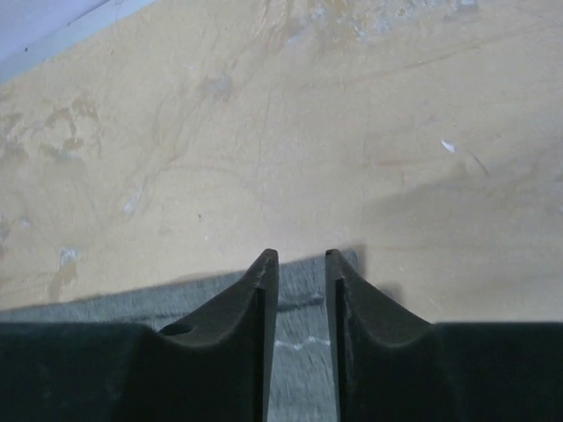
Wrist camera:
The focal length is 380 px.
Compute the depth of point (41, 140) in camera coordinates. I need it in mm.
286 millimeters

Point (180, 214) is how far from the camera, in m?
0.241 meters

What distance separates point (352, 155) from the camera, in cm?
20.1 centimeters

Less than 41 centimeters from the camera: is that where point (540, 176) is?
yep

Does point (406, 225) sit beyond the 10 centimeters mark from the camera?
yep

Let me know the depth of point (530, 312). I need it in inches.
6.7 inches

